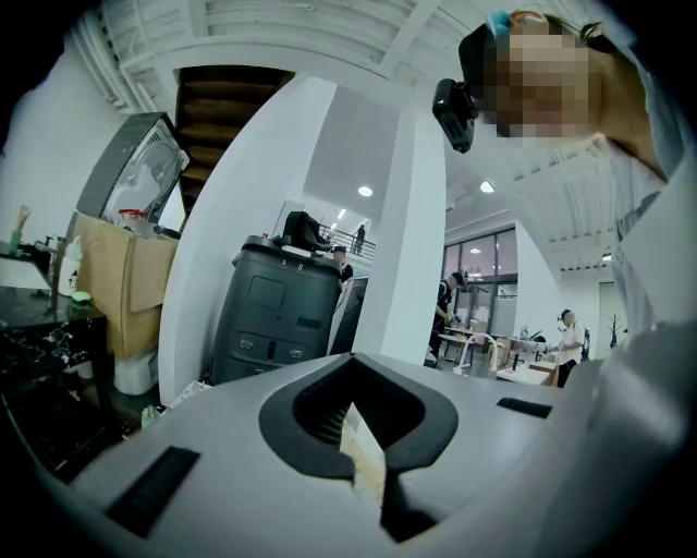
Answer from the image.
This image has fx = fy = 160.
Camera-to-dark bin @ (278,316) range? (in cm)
69.2 centimetres
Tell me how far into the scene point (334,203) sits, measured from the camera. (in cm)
630.3 centimetres
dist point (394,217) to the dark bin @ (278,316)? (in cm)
67.2 centimetres
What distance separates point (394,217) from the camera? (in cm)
66.8 centimetres
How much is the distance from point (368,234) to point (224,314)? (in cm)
650.1 centimetres
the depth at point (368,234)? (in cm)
671.0 centimetres
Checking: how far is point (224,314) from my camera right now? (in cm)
64.2 centimetres
